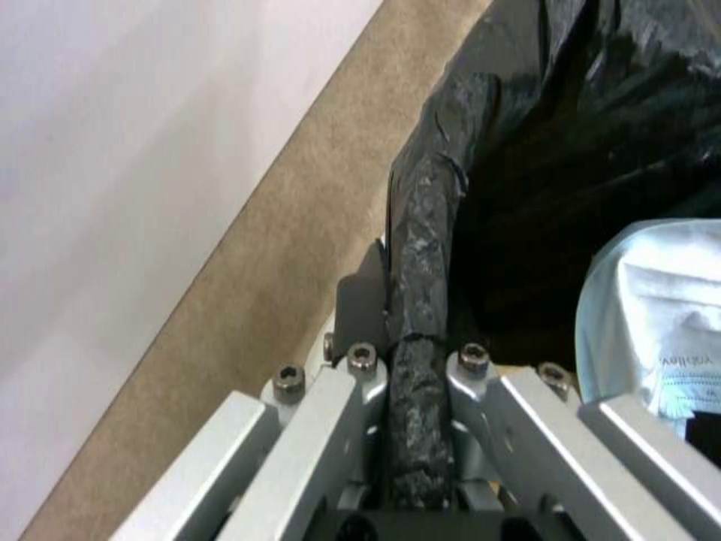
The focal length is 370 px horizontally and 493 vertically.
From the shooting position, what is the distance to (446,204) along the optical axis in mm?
115

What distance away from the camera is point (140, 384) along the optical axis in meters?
0.401

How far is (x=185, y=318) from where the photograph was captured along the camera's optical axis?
0.431m

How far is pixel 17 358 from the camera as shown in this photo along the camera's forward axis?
0.818ft

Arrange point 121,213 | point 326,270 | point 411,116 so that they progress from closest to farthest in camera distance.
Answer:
point 121,213, point 326,270, point 411,116

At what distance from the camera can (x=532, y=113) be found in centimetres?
15.0

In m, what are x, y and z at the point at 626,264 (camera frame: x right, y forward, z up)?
(0.134, 0.183, 0.002)

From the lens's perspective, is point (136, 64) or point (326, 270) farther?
point (326, 270)

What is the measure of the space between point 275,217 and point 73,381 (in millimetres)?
258

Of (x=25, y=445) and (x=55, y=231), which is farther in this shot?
(x=25, y=445)

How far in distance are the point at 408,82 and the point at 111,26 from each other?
0.486 meters

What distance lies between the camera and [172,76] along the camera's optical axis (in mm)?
272

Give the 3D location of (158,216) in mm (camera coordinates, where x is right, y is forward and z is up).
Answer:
(-181, 327, 36)

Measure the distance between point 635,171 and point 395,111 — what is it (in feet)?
1.486

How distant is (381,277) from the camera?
0.120 metres

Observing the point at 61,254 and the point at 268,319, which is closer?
the point at 61,254

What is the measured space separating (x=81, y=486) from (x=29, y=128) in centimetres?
29.5

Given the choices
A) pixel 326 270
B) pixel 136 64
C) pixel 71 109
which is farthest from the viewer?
pixel 326 270

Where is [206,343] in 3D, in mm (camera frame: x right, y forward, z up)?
(-179, 428, -64)

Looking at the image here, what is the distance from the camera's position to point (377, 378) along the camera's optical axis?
0.095 metres

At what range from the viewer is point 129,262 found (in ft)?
1.038

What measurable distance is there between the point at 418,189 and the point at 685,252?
0.154 meters

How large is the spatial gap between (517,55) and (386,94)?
19.39 inches
